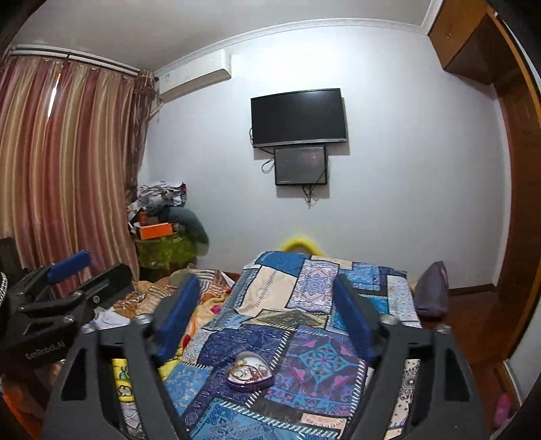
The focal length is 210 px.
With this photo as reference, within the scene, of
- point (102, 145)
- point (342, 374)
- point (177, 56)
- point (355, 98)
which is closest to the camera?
point (342, 374)

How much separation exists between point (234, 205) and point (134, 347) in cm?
175.2

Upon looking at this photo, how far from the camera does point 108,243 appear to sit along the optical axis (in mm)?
1502

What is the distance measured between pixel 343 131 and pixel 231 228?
4.038 feet

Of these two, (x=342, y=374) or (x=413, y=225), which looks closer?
(x=342, y=374)

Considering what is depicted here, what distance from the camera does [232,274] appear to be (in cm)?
120.0

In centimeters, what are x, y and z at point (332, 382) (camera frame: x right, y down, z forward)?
(14.4, 33.5, 33.0)

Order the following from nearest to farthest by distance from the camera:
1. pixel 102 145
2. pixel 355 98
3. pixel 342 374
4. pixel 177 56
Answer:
pixel 342 374 → pixel 355 98 → pixel 102 145 → pixel 177 56

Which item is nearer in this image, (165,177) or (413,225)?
(413,225)

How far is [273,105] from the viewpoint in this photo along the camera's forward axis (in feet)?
4.758

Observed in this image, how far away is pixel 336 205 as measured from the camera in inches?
59.45

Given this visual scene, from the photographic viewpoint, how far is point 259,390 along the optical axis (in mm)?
328

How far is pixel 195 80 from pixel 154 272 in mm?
1865

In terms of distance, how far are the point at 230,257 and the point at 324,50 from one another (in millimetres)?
2058

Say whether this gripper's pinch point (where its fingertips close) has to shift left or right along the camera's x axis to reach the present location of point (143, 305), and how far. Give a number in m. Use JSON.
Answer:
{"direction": "left", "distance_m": 0.597}

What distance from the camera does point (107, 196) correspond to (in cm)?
151.8

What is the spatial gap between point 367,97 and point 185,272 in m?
1.845

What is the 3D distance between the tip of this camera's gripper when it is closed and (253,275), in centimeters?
75.9

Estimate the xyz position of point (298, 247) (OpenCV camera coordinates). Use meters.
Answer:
(0.279, 0.191, 1.672)

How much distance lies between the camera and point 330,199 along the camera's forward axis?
151.9 centimetres

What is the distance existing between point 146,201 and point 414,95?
8.203ft

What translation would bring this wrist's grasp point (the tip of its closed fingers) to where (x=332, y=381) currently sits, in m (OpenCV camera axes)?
(0.144, 0.297, 0.203)

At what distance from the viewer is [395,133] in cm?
123.9

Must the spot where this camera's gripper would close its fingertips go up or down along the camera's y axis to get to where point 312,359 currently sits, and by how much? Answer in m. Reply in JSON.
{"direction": "down", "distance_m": 0.269}

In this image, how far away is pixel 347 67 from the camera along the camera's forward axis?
1.236 metres

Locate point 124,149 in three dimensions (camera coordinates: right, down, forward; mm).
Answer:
(-1443, -773, 1704)

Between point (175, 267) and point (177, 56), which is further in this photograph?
point (177, 56)
